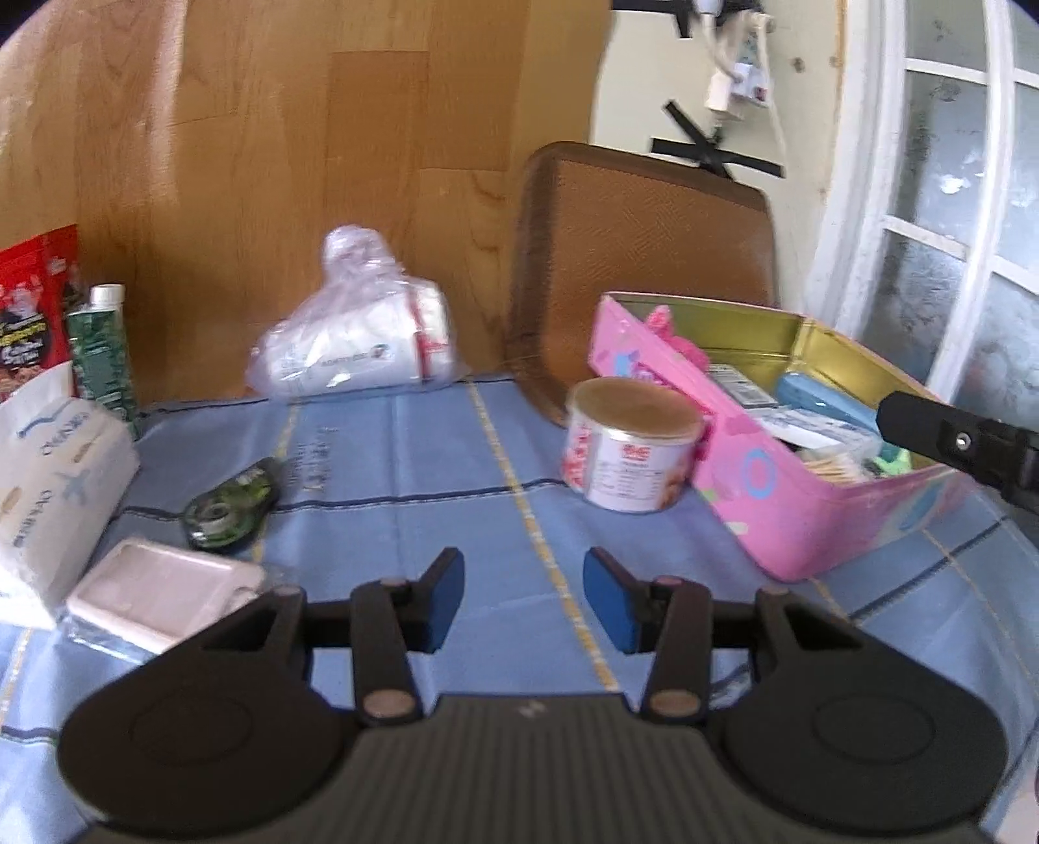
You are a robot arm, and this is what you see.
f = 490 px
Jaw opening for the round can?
79 millimeters.
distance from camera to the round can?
267 millimeters.
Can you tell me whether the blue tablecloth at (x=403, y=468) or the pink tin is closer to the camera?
The pink tin.
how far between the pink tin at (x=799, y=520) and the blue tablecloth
240 millimeters.
